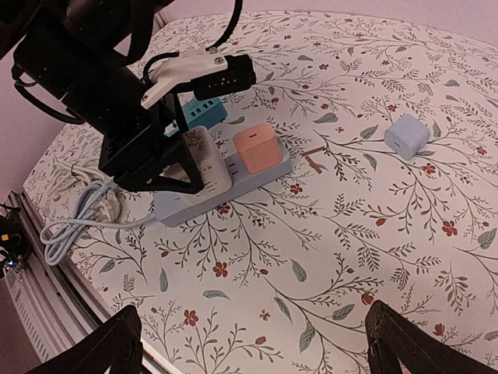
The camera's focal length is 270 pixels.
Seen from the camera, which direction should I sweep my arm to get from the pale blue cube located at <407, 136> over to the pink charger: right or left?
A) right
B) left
B) left

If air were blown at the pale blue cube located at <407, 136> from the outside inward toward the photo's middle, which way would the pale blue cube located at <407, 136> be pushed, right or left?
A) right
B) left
B) left

